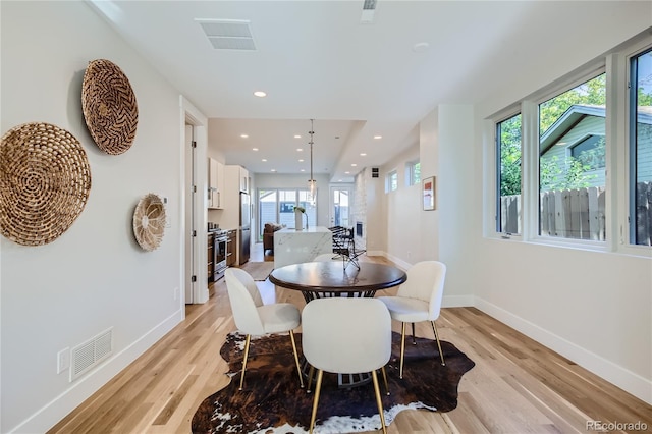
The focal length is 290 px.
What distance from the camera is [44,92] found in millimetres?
1679

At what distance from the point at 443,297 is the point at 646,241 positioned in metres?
2.12

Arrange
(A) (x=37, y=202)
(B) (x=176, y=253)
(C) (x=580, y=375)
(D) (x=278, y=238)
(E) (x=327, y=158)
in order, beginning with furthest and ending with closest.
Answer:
(E) (x=327, y=158), (D) (x=278, y=238), (B) (x=176, y=253), (C) (x=580, y=375), (A) (x=37, y=202)

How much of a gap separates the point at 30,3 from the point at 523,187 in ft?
13.5

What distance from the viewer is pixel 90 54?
203 centimetres

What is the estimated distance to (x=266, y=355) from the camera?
2562mm

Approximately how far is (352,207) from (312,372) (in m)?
9.70

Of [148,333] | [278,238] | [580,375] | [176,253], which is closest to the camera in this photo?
[580,375]

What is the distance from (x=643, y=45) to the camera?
2.00 m

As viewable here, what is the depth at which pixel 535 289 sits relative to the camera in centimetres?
284

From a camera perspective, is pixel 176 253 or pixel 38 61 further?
pixel 176 253

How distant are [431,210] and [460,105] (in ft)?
4.65

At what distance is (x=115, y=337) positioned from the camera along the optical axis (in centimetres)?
225

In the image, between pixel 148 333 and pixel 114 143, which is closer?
pixel 114 143

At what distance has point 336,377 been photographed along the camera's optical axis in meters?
2.17

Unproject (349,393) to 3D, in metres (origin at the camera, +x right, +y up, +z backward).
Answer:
(0.16, -1.19, -1.96)

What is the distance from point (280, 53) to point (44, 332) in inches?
101

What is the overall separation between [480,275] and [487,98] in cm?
220

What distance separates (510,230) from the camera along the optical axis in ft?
11.1

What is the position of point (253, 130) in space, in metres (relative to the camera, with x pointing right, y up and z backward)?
(-1.43, 1.69, -5.73)

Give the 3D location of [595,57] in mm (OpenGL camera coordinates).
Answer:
(2056, 1216, -2227)

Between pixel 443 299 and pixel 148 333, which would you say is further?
pixel 443 299

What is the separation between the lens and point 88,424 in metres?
1.71
